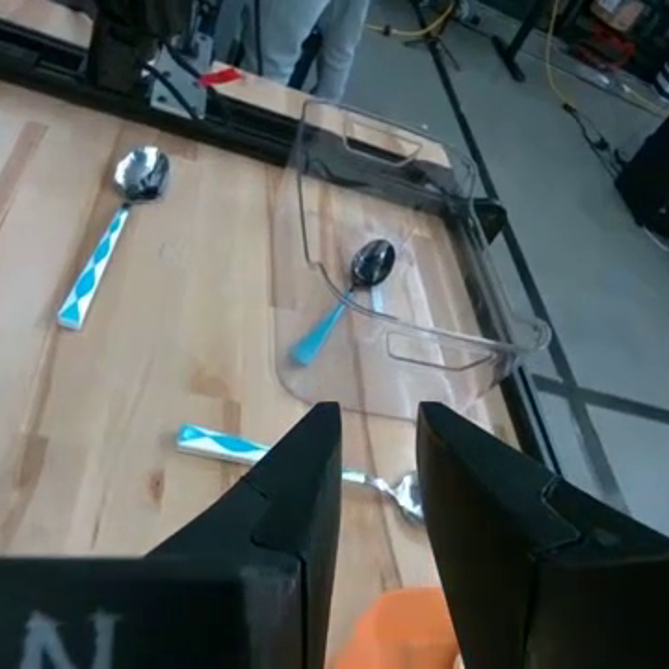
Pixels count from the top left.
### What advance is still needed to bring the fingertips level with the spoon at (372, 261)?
42.0 centimetres ahead.

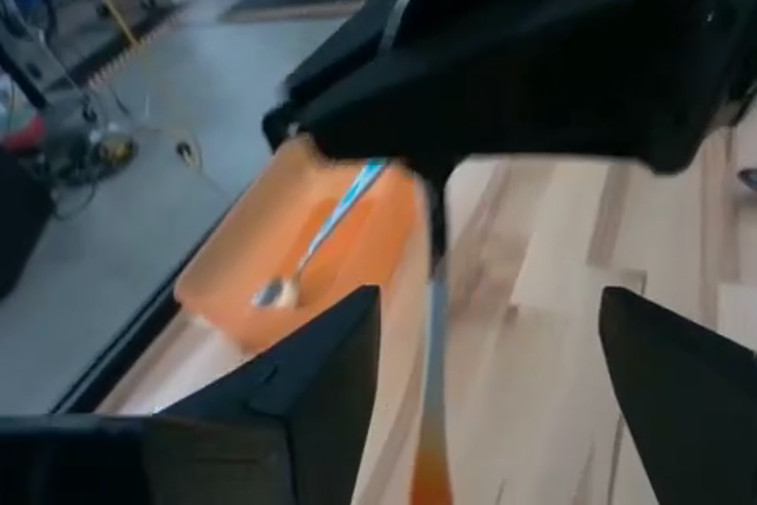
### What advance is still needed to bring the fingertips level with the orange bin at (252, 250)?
30.4 centimetres ahead.

